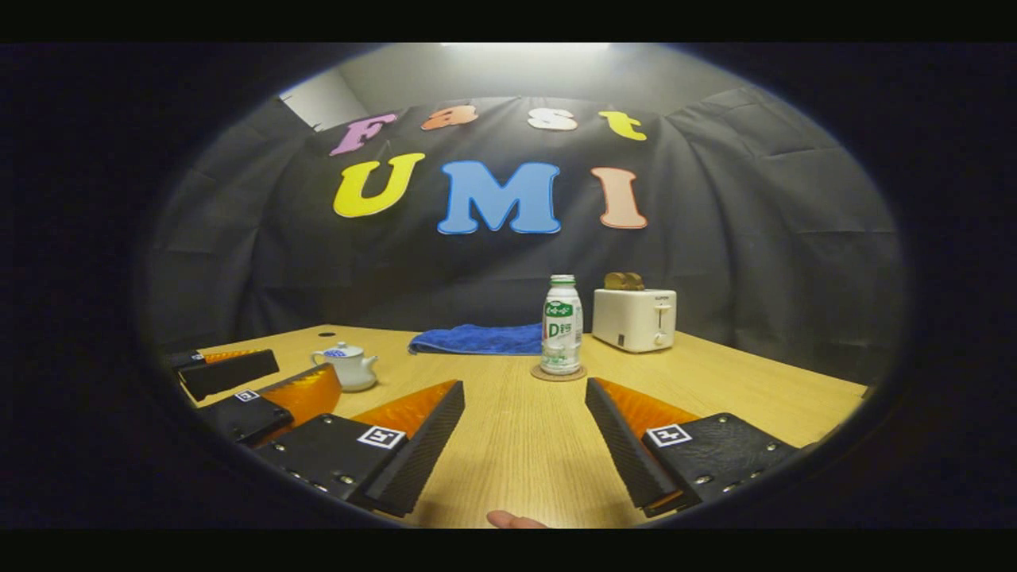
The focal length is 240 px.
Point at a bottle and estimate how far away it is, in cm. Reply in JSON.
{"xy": [562, 307], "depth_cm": 36.0}
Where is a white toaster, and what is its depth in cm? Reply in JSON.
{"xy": [633, 312], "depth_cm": 45.5}
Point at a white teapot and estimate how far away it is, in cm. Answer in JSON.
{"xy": [354, 372], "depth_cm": 27.0}
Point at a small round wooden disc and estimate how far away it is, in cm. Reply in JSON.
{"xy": [538, 372], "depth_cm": 38.0}
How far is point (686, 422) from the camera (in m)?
0.066
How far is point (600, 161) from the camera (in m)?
0.576
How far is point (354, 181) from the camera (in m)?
0.567
